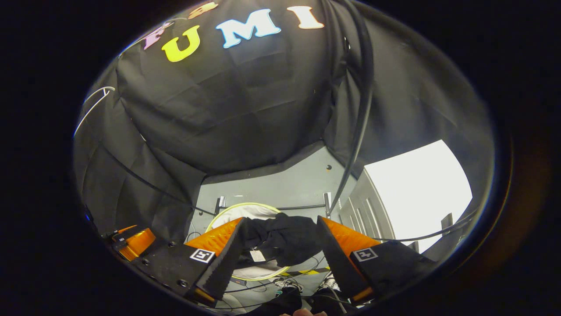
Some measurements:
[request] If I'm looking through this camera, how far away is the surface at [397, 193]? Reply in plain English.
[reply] The surface at [397, 193] sits about 0.270 m away.
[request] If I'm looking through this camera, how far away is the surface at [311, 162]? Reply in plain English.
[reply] The surface at [311, 162] sits about 1.137 m away.
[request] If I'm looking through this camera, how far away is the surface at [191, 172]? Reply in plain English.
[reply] The surface at [191, 172] sits about 1.060 m away.
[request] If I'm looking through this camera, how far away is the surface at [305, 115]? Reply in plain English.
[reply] The surface at [305, 115] sits about 0.913 m away.
